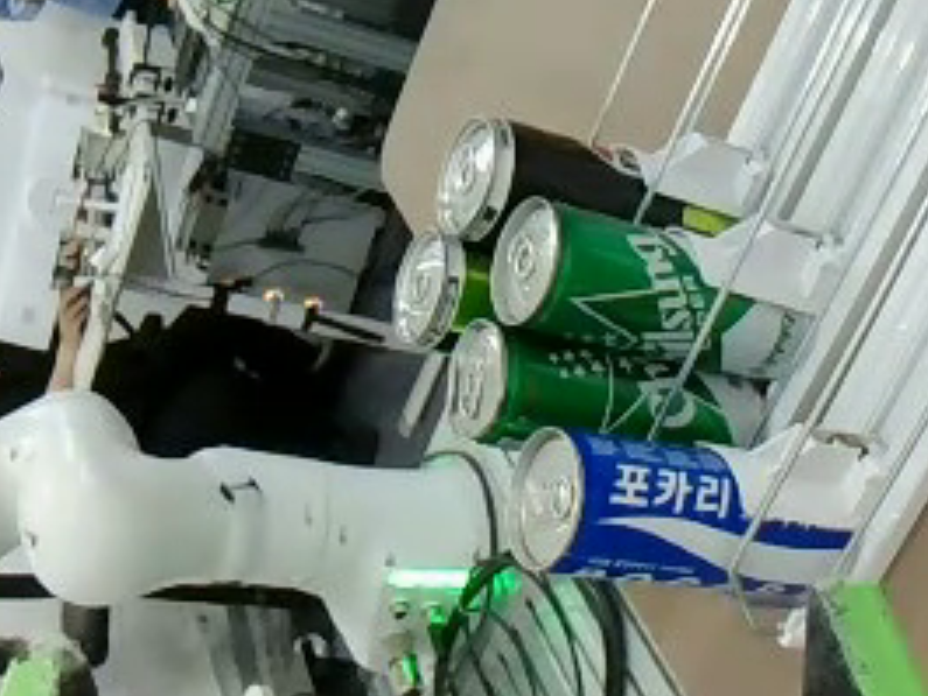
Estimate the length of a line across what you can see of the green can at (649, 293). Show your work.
True size ≈ 5.2 cm
Edge pixels: (633, 356), (666, 231)
Size in the image = √((666 - 633)² + (356 - 231)²) = 129 px
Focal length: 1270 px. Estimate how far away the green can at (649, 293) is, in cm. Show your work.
Depth = focal length · true size / size in the image = 1270 · 5.2 / 129 = 51.2 cm
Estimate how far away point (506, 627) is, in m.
1.01
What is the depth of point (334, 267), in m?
3.49
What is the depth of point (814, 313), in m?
0.54
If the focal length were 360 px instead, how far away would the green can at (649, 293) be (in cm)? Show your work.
Depth = focal length · true size / size in the image = 360 · 5.2 / 129 = 14.5 cm
